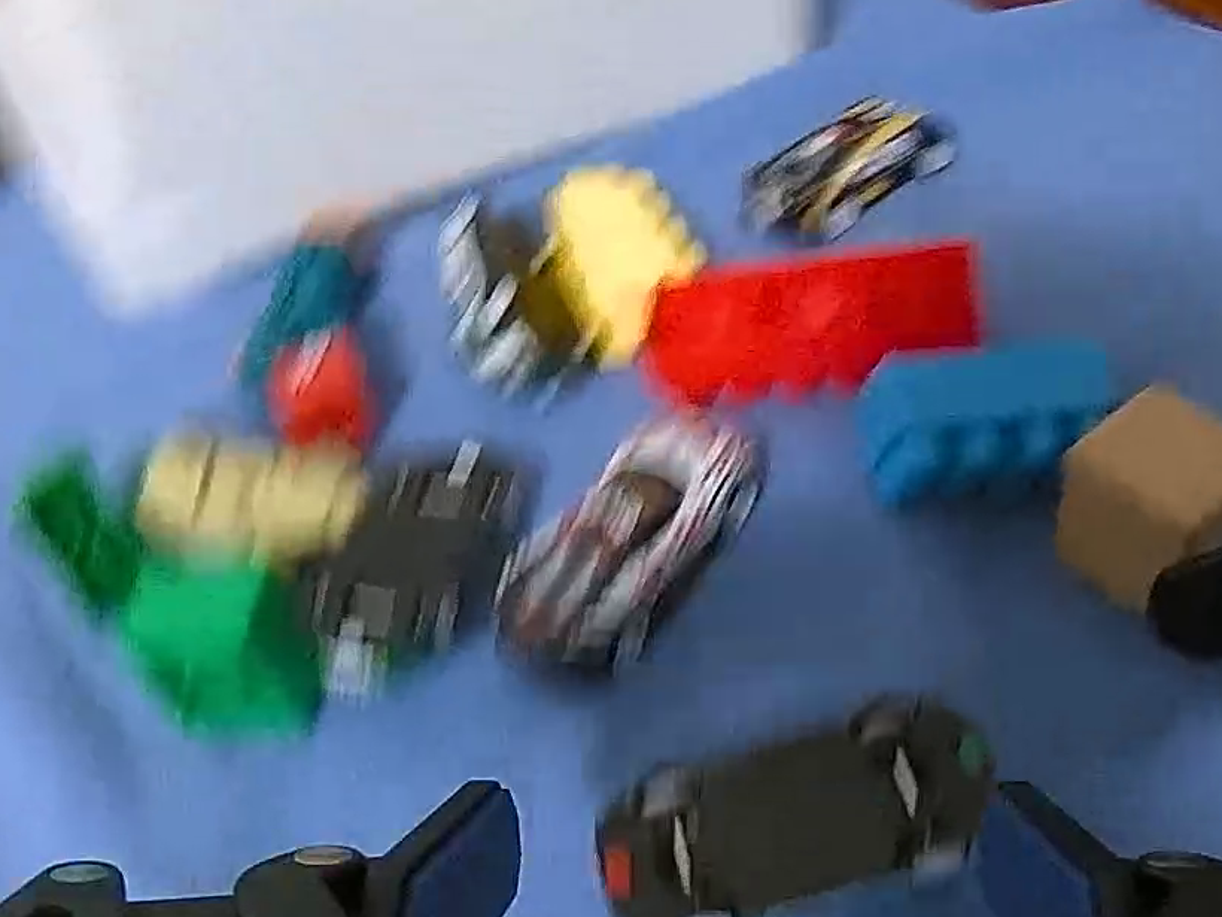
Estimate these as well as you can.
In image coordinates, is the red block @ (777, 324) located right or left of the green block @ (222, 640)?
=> Right
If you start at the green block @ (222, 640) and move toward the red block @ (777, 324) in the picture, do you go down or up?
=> Up
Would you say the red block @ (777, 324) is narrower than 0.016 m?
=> No
